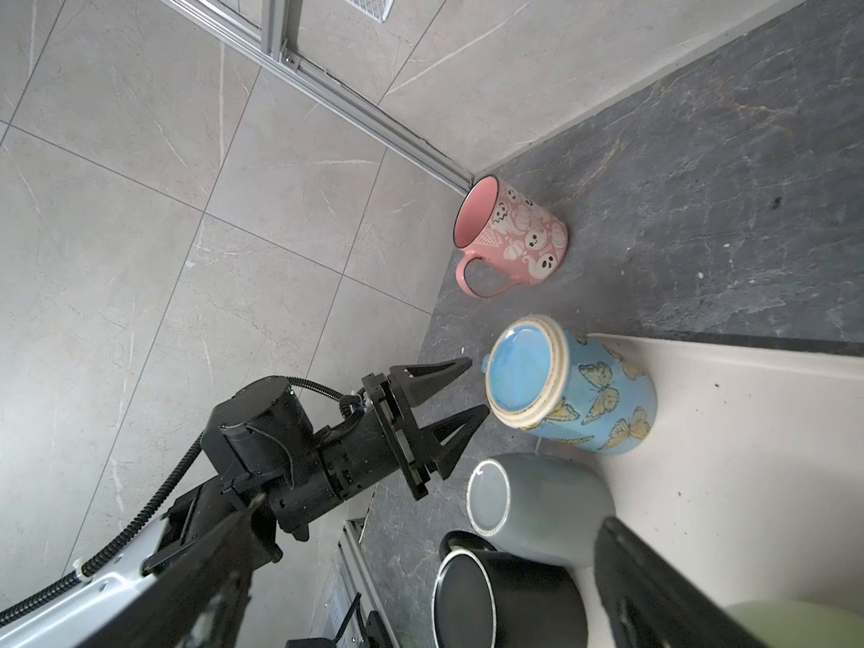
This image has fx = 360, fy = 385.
gripper advance to level with the pink mug @ (506, 233): 342mm
the blue butterfly mug @ (567, 392) forward offset from the jaw tips along the gripper's axis: 140mm
the blue butterfly mug @ (567, 392) left/right from fingers: Right by 101mm
the pink mug @ (506, 233) lateral position vs fingertips: Right by 97mm
